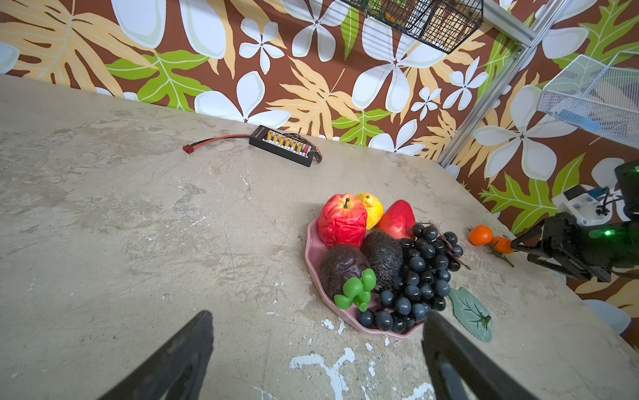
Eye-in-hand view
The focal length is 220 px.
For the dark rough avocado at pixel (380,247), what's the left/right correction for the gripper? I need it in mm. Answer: 80 millimeters right
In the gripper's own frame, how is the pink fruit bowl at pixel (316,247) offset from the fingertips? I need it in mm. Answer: 2 millimeters left / 113 millimeters down / 189 millimeters forward
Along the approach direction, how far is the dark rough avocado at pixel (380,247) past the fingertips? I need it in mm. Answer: 165 millimeters
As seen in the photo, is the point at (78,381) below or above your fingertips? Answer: below
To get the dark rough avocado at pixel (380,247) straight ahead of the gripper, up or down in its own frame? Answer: down
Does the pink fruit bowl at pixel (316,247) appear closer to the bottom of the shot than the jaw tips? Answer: no
